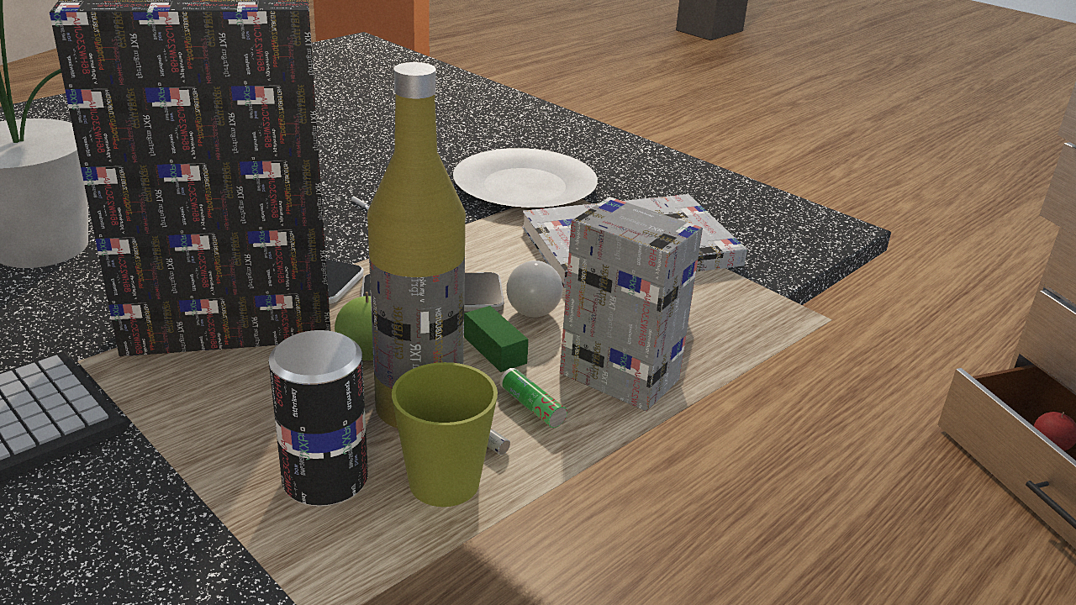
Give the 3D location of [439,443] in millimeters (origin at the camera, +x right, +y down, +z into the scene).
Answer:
(-71, 102, 711)

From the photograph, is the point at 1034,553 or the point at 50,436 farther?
the point at 1034,553

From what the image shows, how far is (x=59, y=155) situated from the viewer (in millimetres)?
983

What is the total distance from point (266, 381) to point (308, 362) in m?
0.20

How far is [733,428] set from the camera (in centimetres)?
183.5

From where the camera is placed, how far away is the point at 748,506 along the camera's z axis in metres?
1.66

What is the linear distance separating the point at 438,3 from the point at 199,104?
3.70m

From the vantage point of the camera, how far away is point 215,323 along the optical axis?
90.4 cm

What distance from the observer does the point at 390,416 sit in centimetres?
83.1

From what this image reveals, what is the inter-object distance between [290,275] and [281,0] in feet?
0.79

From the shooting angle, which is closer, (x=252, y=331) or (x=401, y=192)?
(x=401, y=192)

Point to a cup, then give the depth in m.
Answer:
[444, 446], 0.713 m

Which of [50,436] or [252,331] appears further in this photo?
[252,331]

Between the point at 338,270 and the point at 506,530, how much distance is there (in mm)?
688

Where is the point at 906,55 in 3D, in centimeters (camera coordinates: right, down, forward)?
(150.0, -100.8, 401.0)

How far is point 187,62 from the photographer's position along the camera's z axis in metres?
0.78

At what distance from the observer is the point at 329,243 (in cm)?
111.1

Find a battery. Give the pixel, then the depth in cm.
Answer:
[533, 397], 85.0 cm

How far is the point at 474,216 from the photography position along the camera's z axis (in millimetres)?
1188
